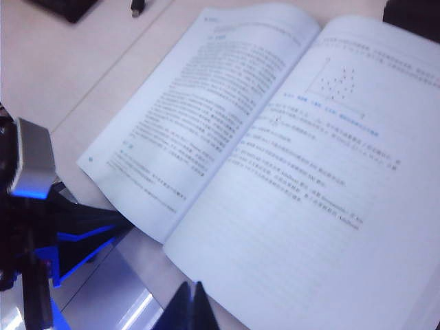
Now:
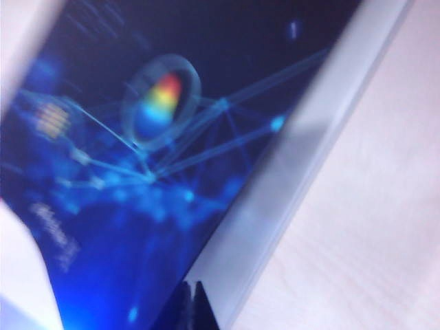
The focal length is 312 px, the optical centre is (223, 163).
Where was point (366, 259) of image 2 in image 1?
out of view
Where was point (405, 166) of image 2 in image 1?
out of view
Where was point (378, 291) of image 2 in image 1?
out of view
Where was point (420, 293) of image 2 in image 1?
out of view
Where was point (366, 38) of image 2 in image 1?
out of view
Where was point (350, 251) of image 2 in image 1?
out of view
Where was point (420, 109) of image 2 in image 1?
out of view
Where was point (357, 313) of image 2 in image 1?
out of view
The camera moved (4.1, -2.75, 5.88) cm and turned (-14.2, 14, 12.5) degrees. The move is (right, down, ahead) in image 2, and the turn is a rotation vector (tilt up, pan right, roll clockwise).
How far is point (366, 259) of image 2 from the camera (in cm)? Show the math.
Same point in image 1: out of view, so can't triangulate
Depth ≈ 16.4 cm
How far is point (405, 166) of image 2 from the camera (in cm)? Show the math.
Same point in image 1: out of view, so can't triangulate
Depth ≈ 16.5 cm
